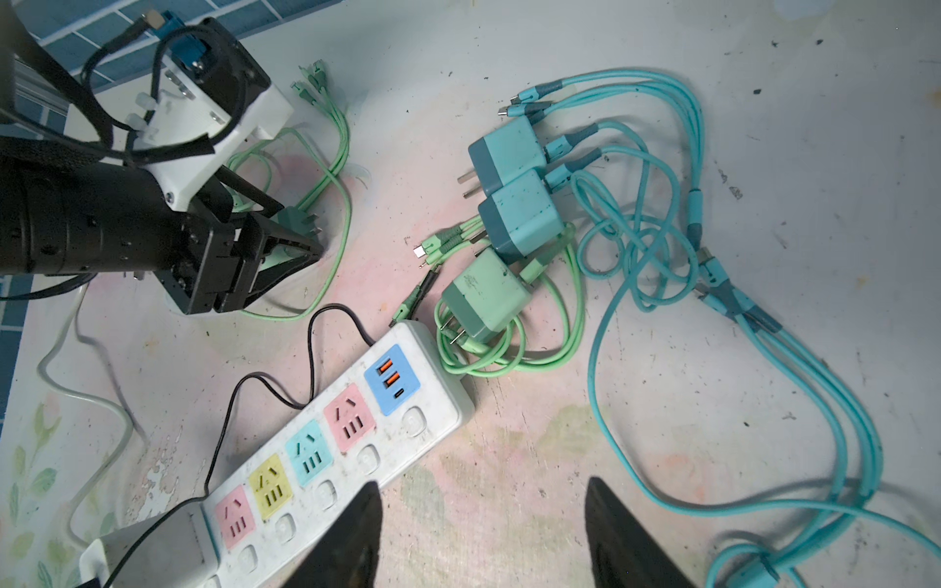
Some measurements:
(1) If the gripper visits the strip and then comes home, is the homeward part of the trip rightward as seen from the wrist camera?
Solution: yes
(2) In OpenGL-style texture coordinates with v = 0 at the bottom of the image, which has the smaller v, the light green charger or the strip?
Solution: the strip
